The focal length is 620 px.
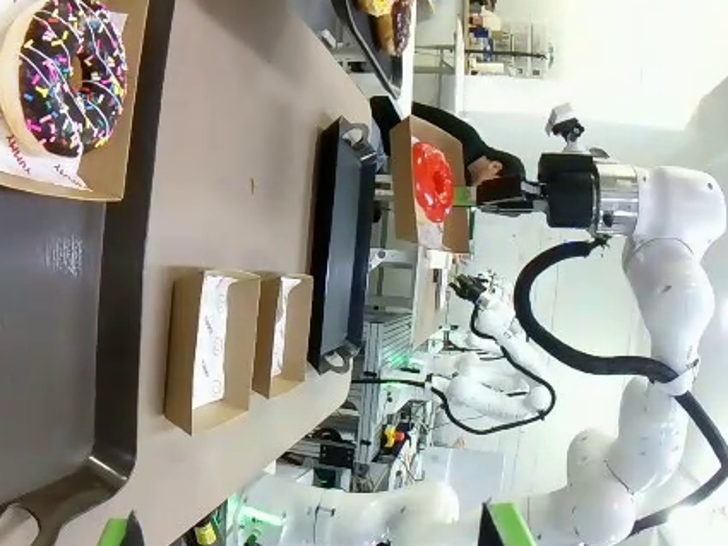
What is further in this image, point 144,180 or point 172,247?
point 172,247

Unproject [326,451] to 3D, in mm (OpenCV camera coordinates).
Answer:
(-169, 813, 2750)

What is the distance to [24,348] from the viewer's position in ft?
1.09

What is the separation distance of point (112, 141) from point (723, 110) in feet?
14.60

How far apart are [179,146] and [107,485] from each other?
0.929 ft

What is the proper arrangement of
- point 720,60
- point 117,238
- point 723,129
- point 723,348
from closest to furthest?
point 117,238, point 723,348, point 723,129, point 720,60

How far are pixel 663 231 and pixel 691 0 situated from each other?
456.7 cm

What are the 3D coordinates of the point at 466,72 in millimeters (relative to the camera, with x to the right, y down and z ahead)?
(822, -1594, 4715)

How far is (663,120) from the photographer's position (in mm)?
4332

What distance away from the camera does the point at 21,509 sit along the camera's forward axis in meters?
0.32

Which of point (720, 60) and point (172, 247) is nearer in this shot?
point (172, 247)

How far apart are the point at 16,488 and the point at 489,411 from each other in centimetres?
241.5

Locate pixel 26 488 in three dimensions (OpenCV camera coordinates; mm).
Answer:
(-210, 132, 330)

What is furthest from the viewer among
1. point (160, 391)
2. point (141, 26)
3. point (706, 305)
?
point (706, 305)

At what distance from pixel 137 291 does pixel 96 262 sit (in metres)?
0.04

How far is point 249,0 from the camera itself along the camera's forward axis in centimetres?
61.1

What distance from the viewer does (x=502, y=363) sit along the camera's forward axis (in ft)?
9.36

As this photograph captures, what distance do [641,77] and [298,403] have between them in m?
4.46

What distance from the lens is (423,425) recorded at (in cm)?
308.4

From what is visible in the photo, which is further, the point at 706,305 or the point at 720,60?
the point at 720,60

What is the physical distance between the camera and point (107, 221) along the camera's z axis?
0.41m

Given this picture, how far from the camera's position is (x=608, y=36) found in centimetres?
438.0

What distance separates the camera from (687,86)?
13.792 feet
